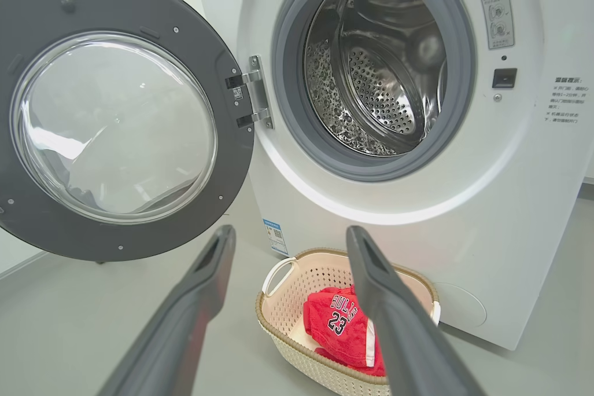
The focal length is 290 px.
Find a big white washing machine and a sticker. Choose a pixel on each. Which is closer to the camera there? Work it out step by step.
Big white washing machine: pixel (414, 107), depth: about 65.7 cm
Sticker: pixel (571, 94), depth: about 24.8 cm
Compare the depths: 24.8 < 65.7
Closer to the camera: sticker
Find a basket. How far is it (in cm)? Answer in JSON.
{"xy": [319, 271], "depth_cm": 59.9}
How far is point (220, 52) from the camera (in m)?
0.465
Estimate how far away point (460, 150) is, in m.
0.356
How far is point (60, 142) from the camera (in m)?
0.374
